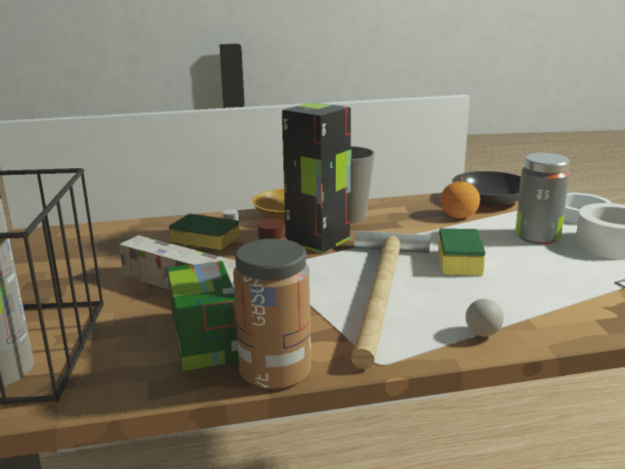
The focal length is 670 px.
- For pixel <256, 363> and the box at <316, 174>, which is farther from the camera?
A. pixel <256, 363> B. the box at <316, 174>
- B
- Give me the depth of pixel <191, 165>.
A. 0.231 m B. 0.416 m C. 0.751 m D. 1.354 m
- D
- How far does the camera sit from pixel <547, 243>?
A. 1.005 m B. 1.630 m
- A
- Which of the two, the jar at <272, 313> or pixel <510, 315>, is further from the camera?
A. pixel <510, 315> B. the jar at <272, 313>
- A
